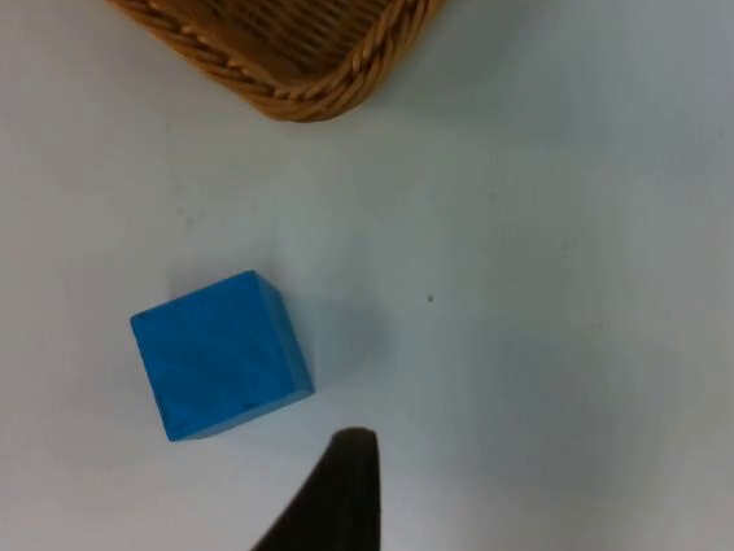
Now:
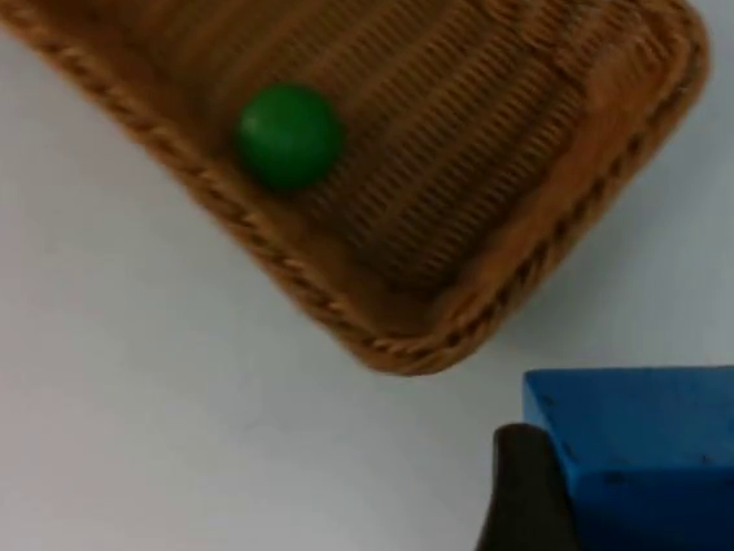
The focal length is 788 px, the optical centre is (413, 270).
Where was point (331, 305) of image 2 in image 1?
[230, 63]
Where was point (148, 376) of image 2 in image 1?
[86, 186]
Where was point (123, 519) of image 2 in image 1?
[79, 315]
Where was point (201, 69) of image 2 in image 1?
out of view
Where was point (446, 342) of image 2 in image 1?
[342, 85]
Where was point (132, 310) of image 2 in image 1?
[63, 128]
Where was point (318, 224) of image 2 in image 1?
[226, 20]
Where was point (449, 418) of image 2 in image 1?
[376, 190]
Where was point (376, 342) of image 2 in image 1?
[277, 92]
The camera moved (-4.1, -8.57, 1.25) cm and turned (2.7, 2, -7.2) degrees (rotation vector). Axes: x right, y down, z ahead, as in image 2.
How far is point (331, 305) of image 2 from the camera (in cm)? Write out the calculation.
In image 1: (230, 63)
Lens distortion: small
Corrected for the turn = (230, 63) rotated by (-2.7, -2, 7.2) degrees = (228, 78)
Shift in y = 78 - 305 = -227 px
Pixels from centre = 78 - 270 = -192 px
Depth = (focal length * move down - pixels from centre * move ahead) / shift = (788 * (-8.57) - (-192) * 1.25) / (-227) = (-6753.16 - (-240)) / (-227) = -6513.16 / (-227) = 28.7 cm
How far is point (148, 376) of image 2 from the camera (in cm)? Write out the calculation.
In image 1: (86, 186)
Lens distortion: small
Corrected for the turn = (86, 186) rotated by (-2.7, -2, 7.2) degrees = (66, 180)
Shift in y = 180 - 376 = -196 px
Pixels from centre = 180 - 270 = -90 px
Depth = (focal length * move down - pixels from centre * move ahead) / shift = (788 * (-8.57) - (-90) * 1.25) / (-196) = (-6753.16 - (-112.5)) / (-196) = -6640.66 / (-196) = 33.9 cm
